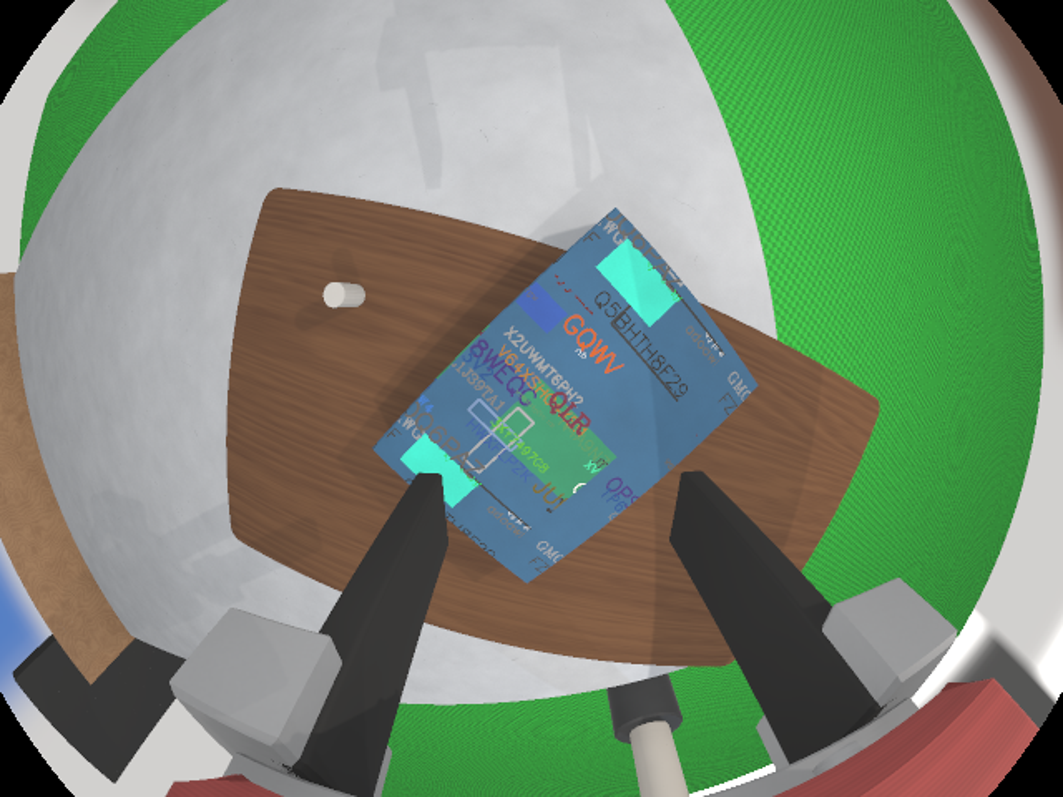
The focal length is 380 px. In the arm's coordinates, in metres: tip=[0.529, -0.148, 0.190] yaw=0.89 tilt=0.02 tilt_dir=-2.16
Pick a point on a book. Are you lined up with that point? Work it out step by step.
Book: at (570, 400)
Spot straight below the gripper: (548, 406)
Offset right in the image ≈ 0.013 m
Offset up in the image ≈ 0.003 m
Image right, in the arm's axes = (cos(yaw), sin(yaw)) = (cos(0.89), sin(0.89)) = (0.629, 0.777)
Image up, in the arm's axes = (-sin(yaw), cos(yaw)) = (-0.777, 0.629)
Move = offset right × image right + offset up × image up = 0.013 × (0.629, 0.777) + 0.003 × (-0.777, 0.629) = (0.006, 0.012) m
Target = tip + move = (0.529, -0.148) + (0.006, 0.012) = (0.535, -0.136) m
Distance to move = √(0.006² + 0.012²) = 0.013 m
Lined up (within 0.02 m)? 0.013 < 0.02, so yes
